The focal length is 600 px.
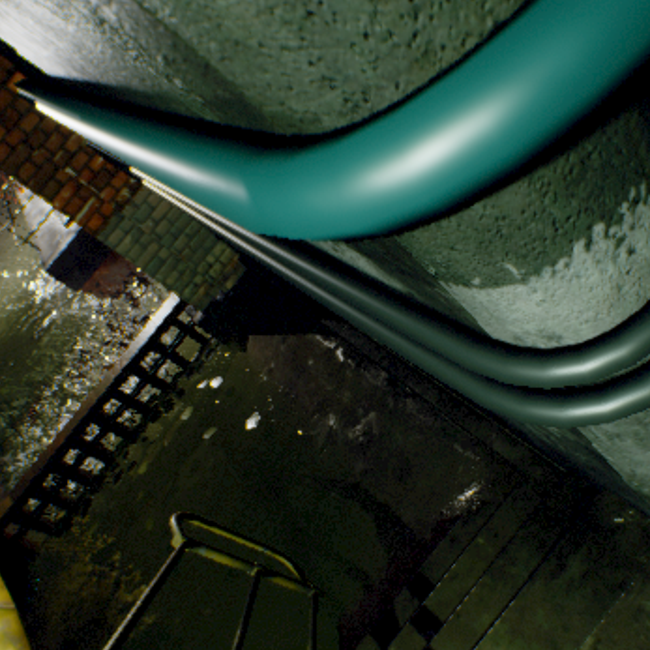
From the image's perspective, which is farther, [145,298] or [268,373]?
[145,298]

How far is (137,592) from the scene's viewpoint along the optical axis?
506 cm

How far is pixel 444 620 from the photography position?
236 cm

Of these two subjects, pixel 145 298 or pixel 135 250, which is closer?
pixel 135 250

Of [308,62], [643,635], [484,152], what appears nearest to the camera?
[484,152]

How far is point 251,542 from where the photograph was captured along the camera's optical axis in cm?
354

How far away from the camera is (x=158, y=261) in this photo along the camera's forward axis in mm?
5505

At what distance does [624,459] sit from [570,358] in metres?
0.53

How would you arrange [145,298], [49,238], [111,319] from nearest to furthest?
[145,298] → [49,238] → [111,319]

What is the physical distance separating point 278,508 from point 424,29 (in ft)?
13.3

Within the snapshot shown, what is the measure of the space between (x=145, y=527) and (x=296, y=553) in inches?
87.0

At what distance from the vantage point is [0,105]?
15.1 ft

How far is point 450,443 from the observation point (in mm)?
3109

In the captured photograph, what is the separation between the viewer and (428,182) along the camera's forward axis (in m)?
0.57

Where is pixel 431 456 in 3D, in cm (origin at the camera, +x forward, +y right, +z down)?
(323, 60, 74)

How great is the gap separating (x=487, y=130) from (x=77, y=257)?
42.8 ft

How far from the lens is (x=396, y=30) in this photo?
581 mm

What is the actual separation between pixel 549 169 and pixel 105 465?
20.2ft

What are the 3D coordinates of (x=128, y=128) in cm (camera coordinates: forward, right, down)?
(133, -39, -39)

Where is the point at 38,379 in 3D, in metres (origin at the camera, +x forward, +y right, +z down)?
(27.11, -12.01, 2.51)

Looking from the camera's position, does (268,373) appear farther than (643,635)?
Yes

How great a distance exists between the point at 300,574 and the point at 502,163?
3498 millimetres

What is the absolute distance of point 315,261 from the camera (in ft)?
5.28
